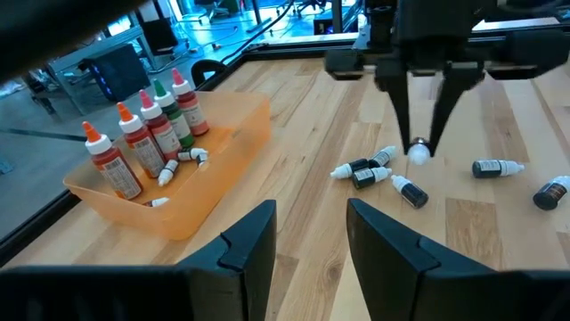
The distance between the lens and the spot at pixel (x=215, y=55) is 350cm.
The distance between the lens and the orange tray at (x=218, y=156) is 36cm.
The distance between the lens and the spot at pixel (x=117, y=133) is 253cm.
